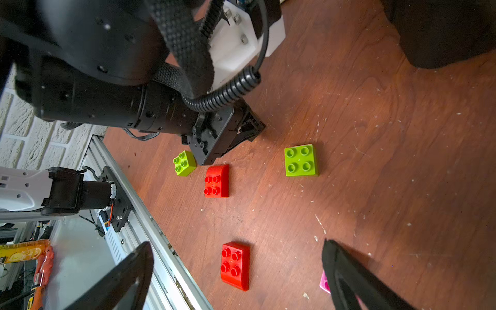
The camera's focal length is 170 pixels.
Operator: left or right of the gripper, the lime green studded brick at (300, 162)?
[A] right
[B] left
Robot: [A]
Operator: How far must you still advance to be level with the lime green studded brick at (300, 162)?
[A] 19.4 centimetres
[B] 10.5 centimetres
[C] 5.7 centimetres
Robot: [B]
